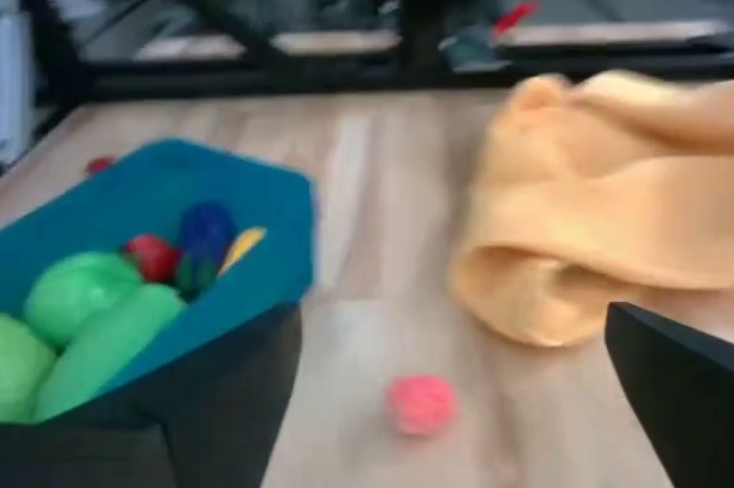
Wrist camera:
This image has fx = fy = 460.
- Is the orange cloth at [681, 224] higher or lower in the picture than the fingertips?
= higher
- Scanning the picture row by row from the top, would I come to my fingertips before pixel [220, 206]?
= no
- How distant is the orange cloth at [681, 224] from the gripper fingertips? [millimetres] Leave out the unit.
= 230
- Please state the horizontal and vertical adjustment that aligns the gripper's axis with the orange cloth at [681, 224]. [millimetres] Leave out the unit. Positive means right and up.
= [148, -33]
